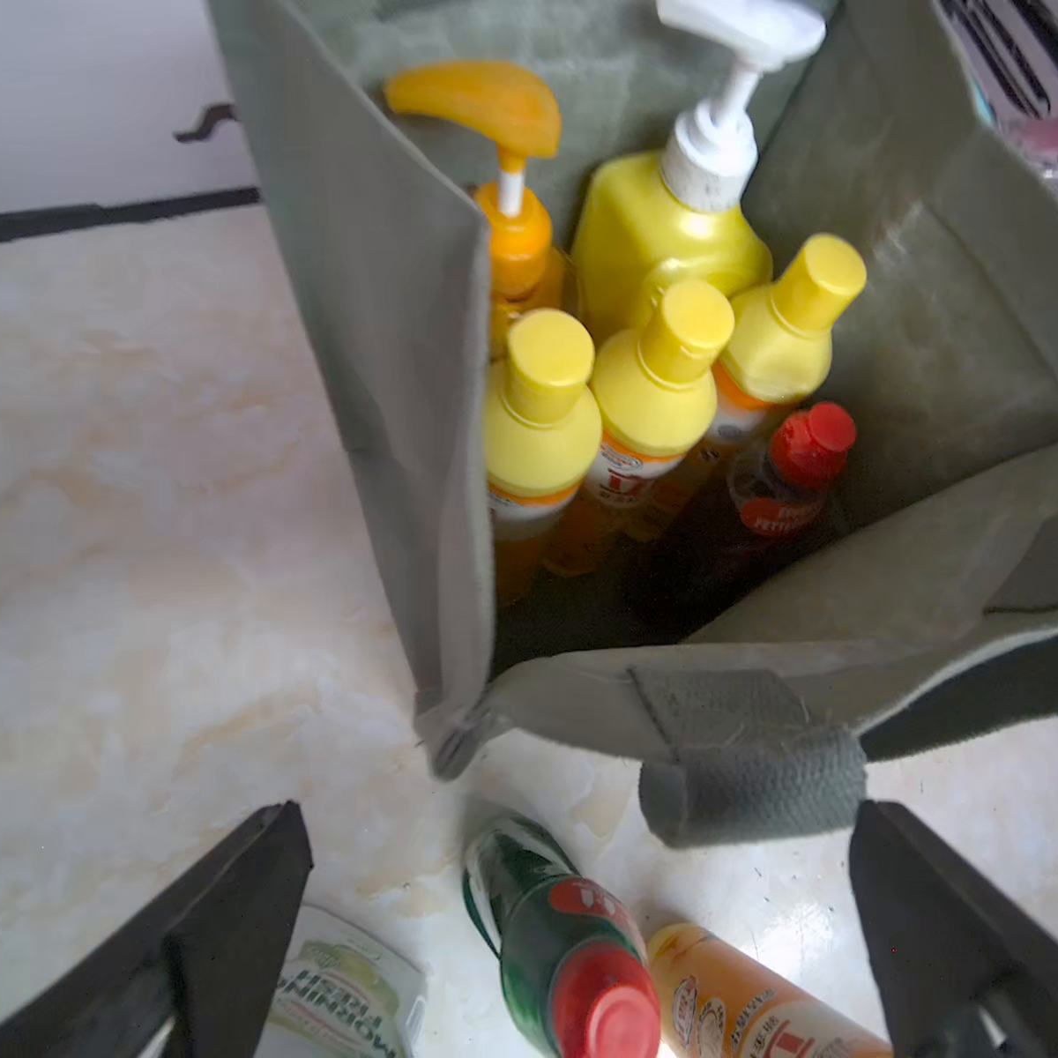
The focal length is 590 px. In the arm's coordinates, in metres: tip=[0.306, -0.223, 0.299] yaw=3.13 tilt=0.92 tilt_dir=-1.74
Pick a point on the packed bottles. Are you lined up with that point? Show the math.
Packed bottles: pixel (654, 392)
Spot straight below the gripper: (478, 812)
Gap right in the image ≈ 0.046 m
Gap up in the image ≈ 0.138 m
Image right, in the arm's axes = (cos(yaw), sin(yaw)) = (cos(3.13), sin(3.13)) = (-1.000, 0.012)
Image up, in the arm's axes = (-sin(yaw), cos(yaw)) = (-0.012, -1.000)
Move = gap right * image right + gap up * image up = 0.046 * (-1.000, 0.012) + 0.138 * (-0.012, -1.000) = (-0.048, -0.137) m
New position = tip + move = (0.306, -0.223) + (-0.048, -0.137) = (0.258, -0.360) m
Distance to move = sqrt((-0.048)^2 + (-0.137)^2) = 0.145 m
Lined up (within 0.02 m)? 0.145 >= 0.02, so no
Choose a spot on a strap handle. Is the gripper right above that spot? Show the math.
Strap handle: pixel (755, 778)
Spot straight below the gripper: (478, 812)
Gap right in the image ≈ 0.044 m
Gap up in the image ≈ 0.011 m
Image right, in the arm's axes = (cos(yaw), sin(yaw)) = (cos(3.13), sin(3.13)) = (-1.000, 0.012)
Image up, in the arm's axes = (-sin(yaw), cos(yaw)) = (-0.012, -1.000)
Move = gap right * image right + gap up * image up = 0.044 * (-1.000, 0.012) + 0.011 * (-0.012, -1.000) = (-0.044, -0.010) m
New position = tip + move = (0.306, -0.223) + (-0.044, -0.010) = (0.262, -0.233) m
Distance to move = sqrt((-0.044)^2 + (-0.010)^2) = 0.045 m
Lined up (within 0.02 m)? 0.045 >= 0.02, so no
